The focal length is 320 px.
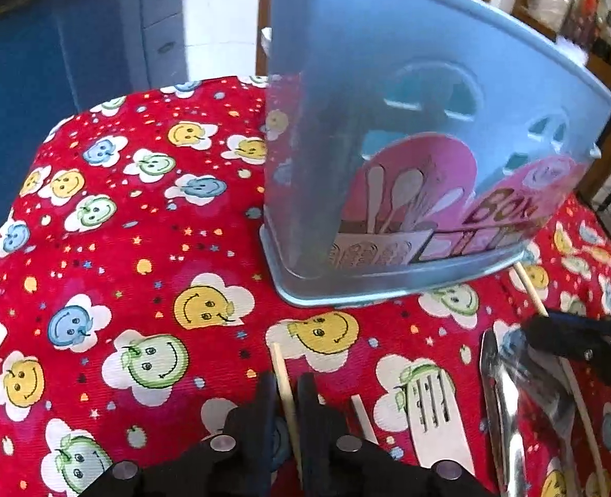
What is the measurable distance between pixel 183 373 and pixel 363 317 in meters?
0.080

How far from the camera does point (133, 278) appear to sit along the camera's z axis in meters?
0.151

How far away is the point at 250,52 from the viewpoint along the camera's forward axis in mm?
1133

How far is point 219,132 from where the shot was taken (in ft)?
0.779

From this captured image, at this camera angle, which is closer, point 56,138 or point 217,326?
point 217,326

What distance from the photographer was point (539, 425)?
0.114 metres

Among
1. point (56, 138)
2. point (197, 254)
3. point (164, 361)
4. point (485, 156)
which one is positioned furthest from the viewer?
point (56, 138)

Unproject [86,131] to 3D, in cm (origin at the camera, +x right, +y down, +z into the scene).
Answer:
(-19.7, -11.7, 23.1)

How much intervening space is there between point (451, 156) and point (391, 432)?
105 mm

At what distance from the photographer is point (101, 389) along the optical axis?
0.103 m

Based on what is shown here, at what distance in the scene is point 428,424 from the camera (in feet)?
0.362

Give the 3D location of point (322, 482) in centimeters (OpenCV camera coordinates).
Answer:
(0.5, 5.5, 6.1)

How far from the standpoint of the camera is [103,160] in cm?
20.7

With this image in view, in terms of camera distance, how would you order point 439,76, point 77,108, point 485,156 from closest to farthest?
point 439,76 < point 485,156 < point 77,108

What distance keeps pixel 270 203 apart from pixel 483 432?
0.146m

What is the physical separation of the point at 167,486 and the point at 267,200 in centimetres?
12.8

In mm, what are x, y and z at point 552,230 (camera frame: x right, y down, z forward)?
(225, -27, 228)

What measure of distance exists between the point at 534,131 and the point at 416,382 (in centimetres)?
11.1

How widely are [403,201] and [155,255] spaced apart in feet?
0.420

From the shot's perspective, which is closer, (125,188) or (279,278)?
(279,278)

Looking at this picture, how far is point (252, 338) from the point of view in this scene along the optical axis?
0.128 m

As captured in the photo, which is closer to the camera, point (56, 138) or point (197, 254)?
point (197, 254)

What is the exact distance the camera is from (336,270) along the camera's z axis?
135mm
